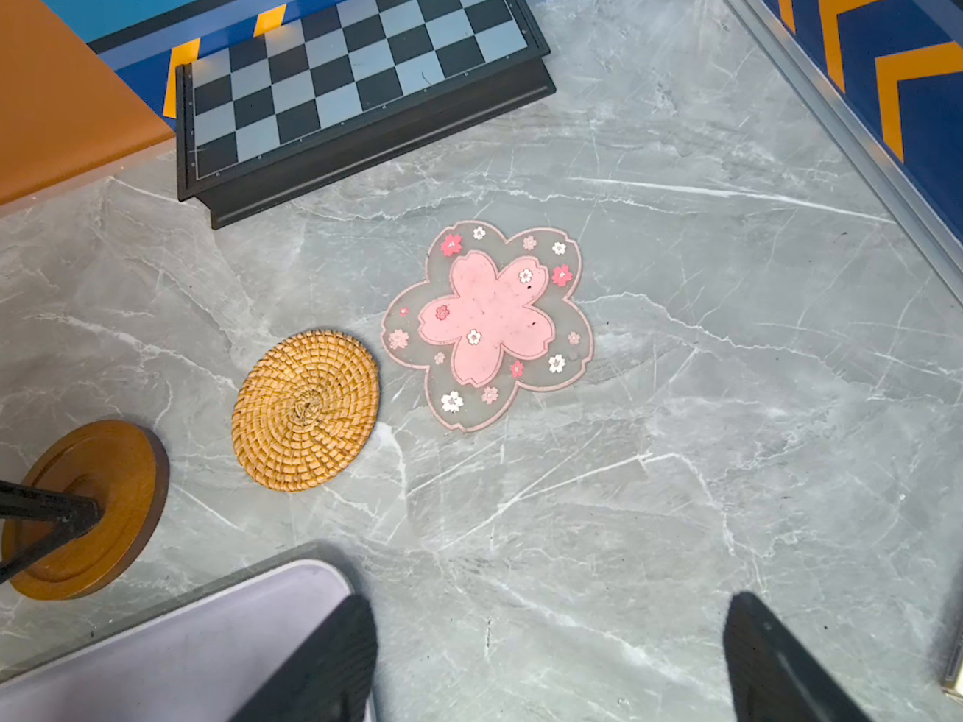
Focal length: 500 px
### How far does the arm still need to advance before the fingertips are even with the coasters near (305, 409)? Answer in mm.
226 mm.

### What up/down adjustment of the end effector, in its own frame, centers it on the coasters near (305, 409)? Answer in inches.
Down: 4.4 in.

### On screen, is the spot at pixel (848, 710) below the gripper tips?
Yes.

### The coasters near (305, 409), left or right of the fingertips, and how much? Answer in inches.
Left: 6.5 in.

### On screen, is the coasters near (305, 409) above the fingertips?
Yes.

